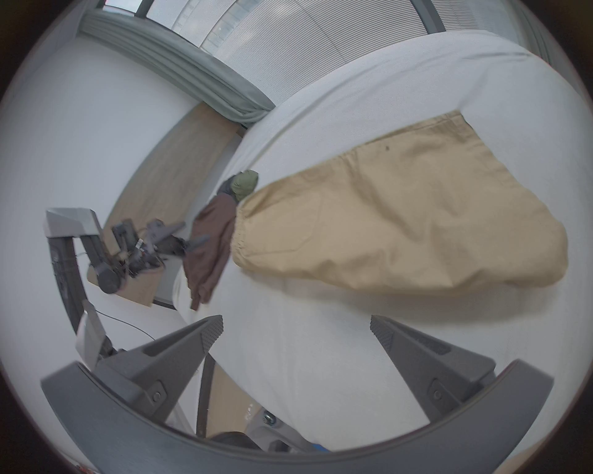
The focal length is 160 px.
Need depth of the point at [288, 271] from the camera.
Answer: 8.0 inches.
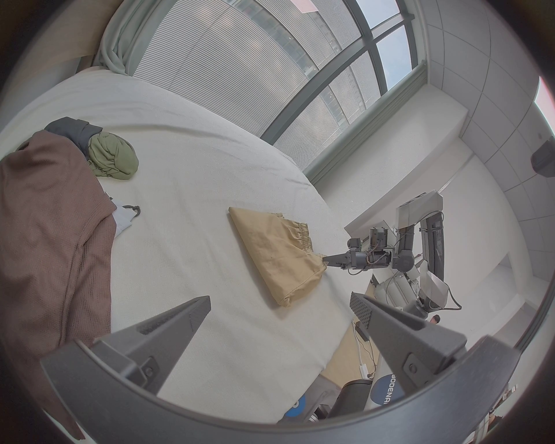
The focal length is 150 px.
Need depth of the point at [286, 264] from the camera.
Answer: 12.3 inches.
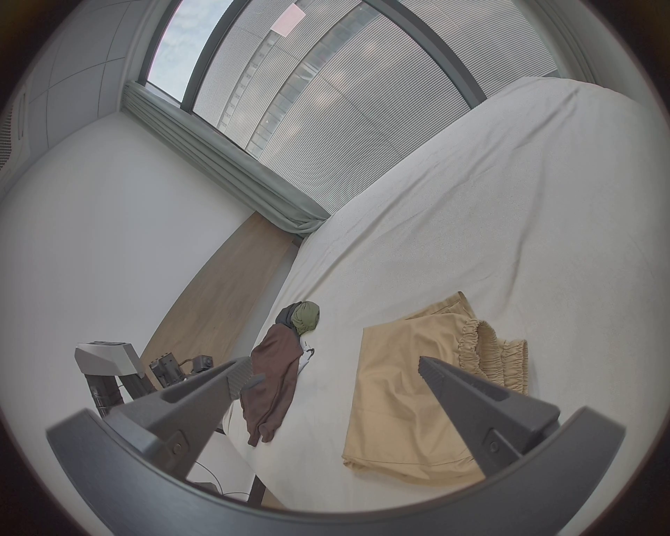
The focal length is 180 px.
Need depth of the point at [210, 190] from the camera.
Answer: 47.2 inches.
